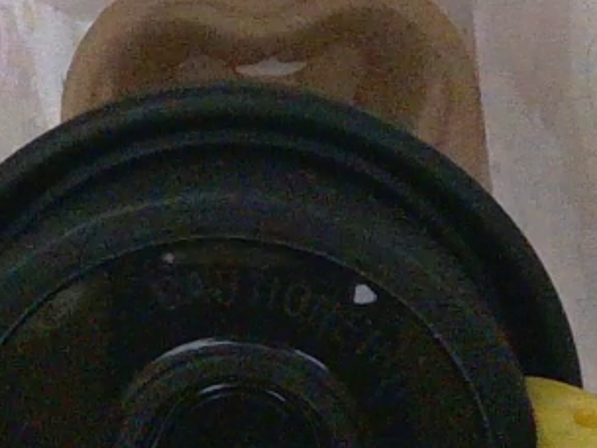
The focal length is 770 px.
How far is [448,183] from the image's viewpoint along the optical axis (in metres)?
0.09

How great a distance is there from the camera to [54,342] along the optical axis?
7.9 cm

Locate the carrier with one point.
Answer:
(270,44)

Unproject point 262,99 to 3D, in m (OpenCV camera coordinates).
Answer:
(-0.004, -0.015, 0.090)

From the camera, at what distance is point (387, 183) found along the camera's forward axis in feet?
0.30

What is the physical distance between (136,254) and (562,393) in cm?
5.0

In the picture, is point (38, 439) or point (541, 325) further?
point (541, 325)

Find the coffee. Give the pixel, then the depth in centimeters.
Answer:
[226, 348], 8.0 centimeters

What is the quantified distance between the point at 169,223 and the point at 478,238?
3.9 centimetres

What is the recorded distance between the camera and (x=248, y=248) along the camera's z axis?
0.08 m

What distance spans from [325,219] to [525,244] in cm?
3.1

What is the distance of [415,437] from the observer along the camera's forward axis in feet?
0.27

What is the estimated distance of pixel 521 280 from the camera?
0.318ft

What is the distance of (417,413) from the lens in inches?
3.25

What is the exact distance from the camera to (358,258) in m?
0.08

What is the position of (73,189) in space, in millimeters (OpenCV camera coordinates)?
(-27, -4, 90)
